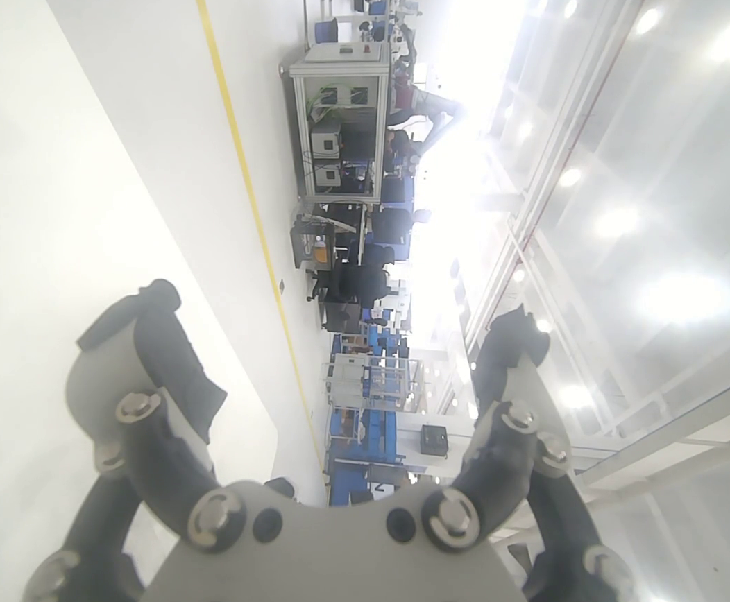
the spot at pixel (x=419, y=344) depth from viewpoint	7.2 m
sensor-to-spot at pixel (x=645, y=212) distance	4.1 m
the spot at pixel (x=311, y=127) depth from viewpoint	2.8 m
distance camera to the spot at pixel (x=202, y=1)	1.4 m
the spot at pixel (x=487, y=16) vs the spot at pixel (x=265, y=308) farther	the spot at pixel (x=487, y=16)
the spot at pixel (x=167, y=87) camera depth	1.2 m
